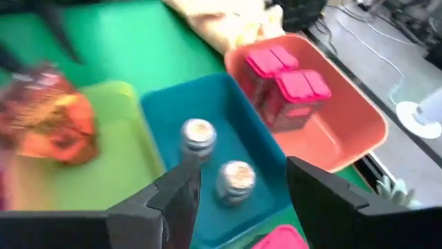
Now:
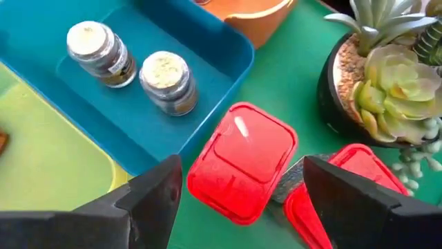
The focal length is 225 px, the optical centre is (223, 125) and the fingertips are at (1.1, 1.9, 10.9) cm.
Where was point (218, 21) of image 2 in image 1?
[283, 155]
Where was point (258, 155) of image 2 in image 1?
out of view
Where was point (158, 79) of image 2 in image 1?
[233, 179]
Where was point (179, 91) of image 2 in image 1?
[241, 193]
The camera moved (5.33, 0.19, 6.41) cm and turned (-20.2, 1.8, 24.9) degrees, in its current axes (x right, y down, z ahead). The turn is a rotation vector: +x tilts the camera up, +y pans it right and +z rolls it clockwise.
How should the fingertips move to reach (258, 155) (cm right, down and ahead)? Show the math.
Same point in image 1: out of view, so can't triangulate
Depth ≈ 12.9 cm
Right of the camera = (x - centre x) * depth / focal length = (258 - 223) * 12.9 / 225 = 2.0 cm
Down from the camera = (y - centre y) * depth / focal length = (155 - 125) * 12.9 / 225 = 1.7 cm
Offset = (right, down, depth) - fingertips = (2.0, 1.7, 12.9) - (1.1, 1.9, 10.9) = (0.9, -0.2, 2.0) cm
Between the fingers? no
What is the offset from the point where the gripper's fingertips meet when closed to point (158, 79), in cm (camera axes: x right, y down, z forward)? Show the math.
Same point in image 1: (233, 179)
Lens distortion: small
With the camera's turn undone = (233, 179) rotated by (20.2, -1.8, -24.9) degrees = (230, 93)
Parallax in x = 230 - 158 = 72 px
Pixels from centre = 230 - 223 = 7 px
Depth = (focal length * move right - pixels from centre * move ahead) / parallax = (225 * 5.33 - 7 * 6.41) / 72 = (1199.25 - 44.87) / 72 = 1154.38 / 72 = 16.0 cm
Right of the camera = (x - centre x) * depth / focal length = (158 - 223) * 16.0 / 225 = -4.6 cm
Down from the camera = (y - centre y) * depth / focal length = (79 - 125) * 16.0 / 225 = -3.3 cm
Offset = (right, down, depth) - fingertips = (-4.6, -3.3, 16.0) - (1.1, 1.9, 10.9) = (-5.7, -5.2, 5.1) cm
Between the fingers? no
